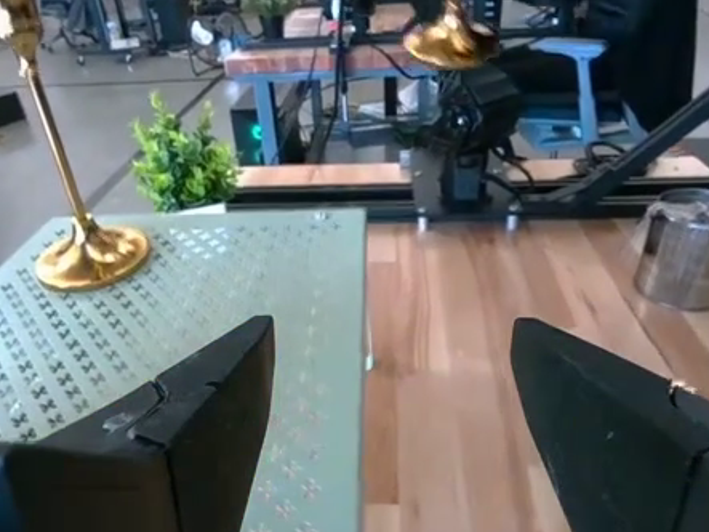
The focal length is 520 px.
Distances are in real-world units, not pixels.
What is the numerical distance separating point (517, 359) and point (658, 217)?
1.481ft

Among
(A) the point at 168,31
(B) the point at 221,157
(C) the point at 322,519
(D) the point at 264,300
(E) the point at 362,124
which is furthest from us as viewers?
(A) the point at 168,31

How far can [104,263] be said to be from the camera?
0.999 feet

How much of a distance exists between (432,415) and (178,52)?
5572 millimetres

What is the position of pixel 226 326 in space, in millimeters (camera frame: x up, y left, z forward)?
(-31, 66, 267)

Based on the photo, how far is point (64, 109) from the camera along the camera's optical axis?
3974 millimetres

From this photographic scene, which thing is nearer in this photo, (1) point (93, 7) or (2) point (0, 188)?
(2) point (0, 188)

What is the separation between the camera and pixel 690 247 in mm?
463

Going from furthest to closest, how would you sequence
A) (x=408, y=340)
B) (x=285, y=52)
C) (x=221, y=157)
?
(x=285, y=52)
(x=221, y=157)
(x=408, y=340)

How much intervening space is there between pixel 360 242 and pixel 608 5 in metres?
0.230

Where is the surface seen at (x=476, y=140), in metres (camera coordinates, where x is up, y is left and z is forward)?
(0.143, -0.138, 0.590)

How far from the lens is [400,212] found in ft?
2.149

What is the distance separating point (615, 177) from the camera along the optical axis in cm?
61.8

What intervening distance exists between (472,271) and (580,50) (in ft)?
4.906

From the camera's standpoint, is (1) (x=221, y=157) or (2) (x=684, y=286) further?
(1) (x=221, y=157)

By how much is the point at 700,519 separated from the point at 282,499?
0.153 m

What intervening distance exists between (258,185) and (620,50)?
1.585 metres

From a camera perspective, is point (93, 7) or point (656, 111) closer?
point (656, 111)

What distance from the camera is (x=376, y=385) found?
1.423 feet

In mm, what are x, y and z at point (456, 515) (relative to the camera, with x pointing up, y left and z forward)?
(-161, -66, 335)

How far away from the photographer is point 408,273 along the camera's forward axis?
0.566 meters

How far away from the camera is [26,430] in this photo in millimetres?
215

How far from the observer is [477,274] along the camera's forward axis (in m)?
0.556
